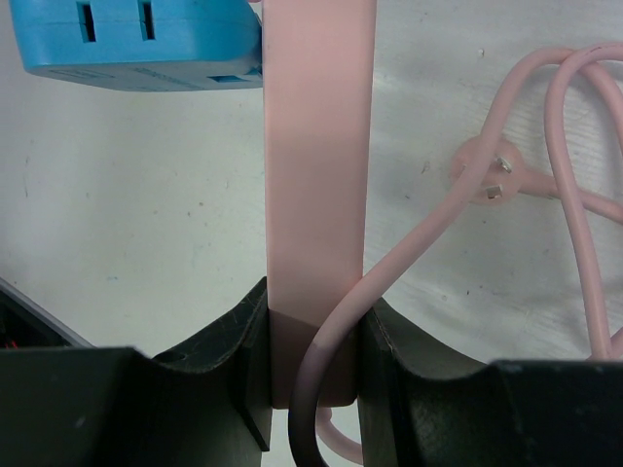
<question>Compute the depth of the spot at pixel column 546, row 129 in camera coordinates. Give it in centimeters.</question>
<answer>roughly 19.0 centimeters</answer>
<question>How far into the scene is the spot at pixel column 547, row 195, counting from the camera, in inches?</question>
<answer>roughly 7.8 inches</answer>
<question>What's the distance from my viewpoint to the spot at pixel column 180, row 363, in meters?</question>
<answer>roughly 0.069 meters</answer>
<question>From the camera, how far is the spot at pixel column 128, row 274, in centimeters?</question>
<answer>roughly 34.3 centimeters</answer>
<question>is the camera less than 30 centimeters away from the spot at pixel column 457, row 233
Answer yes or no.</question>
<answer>yes</answer>
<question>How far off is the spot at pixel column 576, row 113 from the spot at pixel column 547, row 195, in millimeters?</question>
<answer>roughly 42 millimeters</answer>
